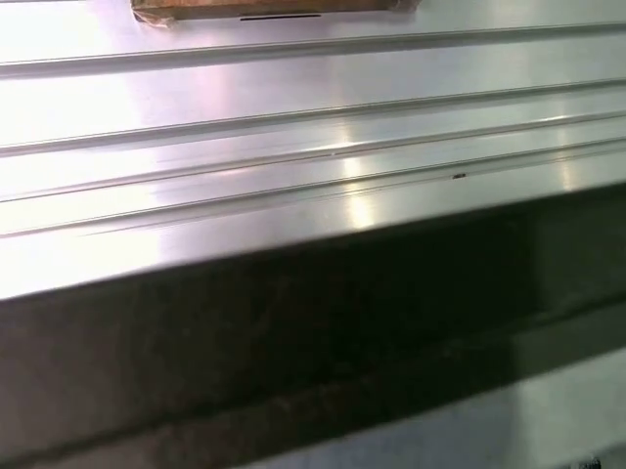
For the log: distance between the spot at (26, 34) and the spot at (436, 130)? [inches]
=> 8.5 in
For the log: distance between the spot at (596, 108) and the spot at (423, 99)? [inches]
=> 5.0 in
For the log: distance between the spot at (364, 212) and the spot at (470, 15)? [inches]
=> 5.6 in
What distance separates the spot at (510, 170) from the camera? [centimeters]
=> The camera is 23.5 cm from the spot at (510, 170).
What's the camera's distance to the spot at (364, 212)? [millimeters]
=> Depth: 213 mm.
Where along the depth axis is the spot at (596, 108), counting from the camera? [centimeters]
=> Estimated at 25.3 cm.
